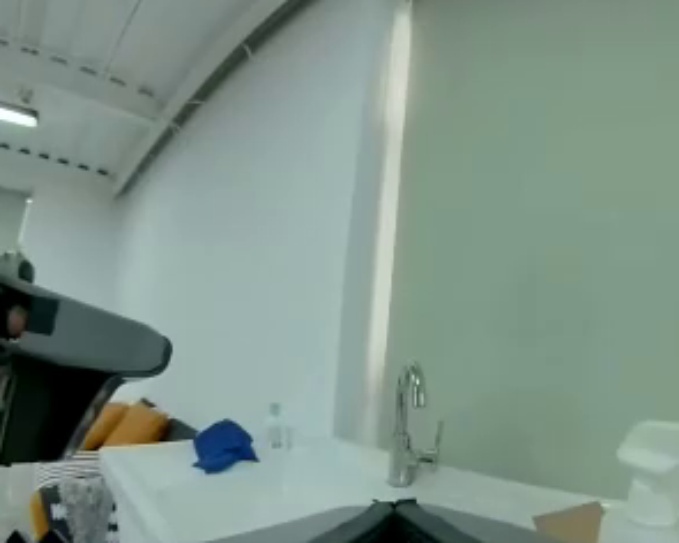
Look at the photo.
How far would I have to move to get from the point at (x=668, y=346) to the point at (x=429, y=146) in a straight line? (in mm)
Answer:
887 mm
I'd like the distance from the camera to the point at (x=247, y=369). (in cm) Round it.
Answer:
120 cm
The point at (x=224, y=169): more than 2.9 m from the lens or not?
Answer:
No
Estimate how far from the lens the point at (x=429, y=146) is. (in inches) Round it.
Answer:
43 in
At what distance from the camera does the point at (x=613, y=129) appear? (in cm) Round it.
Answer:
68 cm
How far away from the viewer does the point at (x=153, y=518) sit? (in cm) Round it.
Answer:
40 cm
